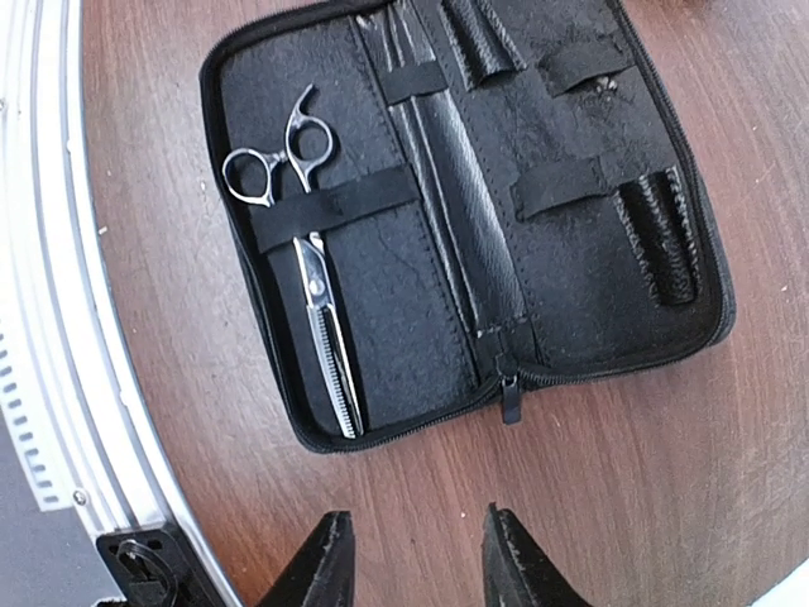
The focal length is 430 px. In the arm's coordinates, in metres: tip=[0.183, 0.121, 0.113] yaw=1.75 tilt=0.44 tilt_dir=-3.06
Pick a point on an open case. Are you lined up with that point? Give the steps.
Open case: at (594, 291)
Where the gripper would land: (407, 428)
Gap right in the image ≈ 0.082 m
Gap up in the image ≈ 0.058 m
Image right, in the arm's axes = (cos(yaw), sin(yaw)) = (cos(1.75), sin(1.75)) = (-0.178, 0.984)
Image up, in the arm's axes = (-sin(yaw), cos(yaw)) = (-0.984, -0.178)
Move = gap right × image right + gap up × image up = 0.082 × (-0.178, 0.984) + 0.058 × (-0.984, -0.178) = (-0.072, 0.070) m
New position = tip + move = (0.183, 0.121) + (-0.072, 0.070) = (0.111, 0.191) m
Distance to move = √((-0.072)² + 0.070²) = 0.100 m
Lined up (within 0.02 m)? 0.100 ≥ 0.02, so no
